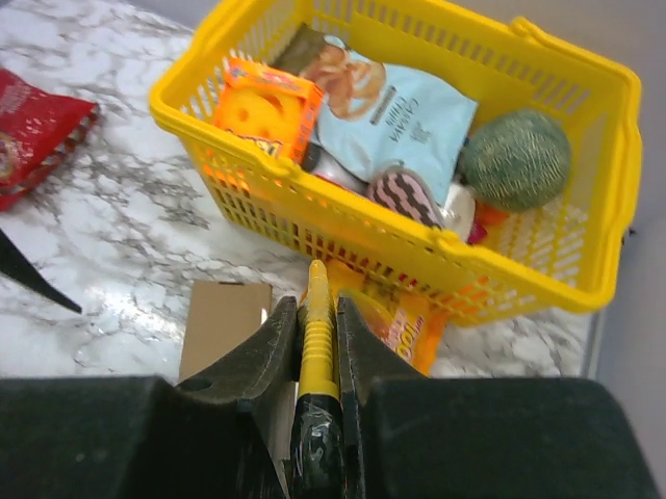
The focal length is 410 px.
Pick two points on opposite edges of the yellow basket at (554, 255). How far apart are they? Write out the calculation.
Actual size ≈ 44.9 cm
Edge pixels: (194, 37), (624, 231)
Size in the image = √((624 − 194)² + (231 − 37)²) = 472 px
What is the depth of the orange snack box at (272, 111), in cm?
46.0
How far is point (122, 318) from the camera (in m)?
0.518
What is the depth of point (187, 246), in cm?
56.8
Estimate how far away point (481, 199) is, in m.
0.499
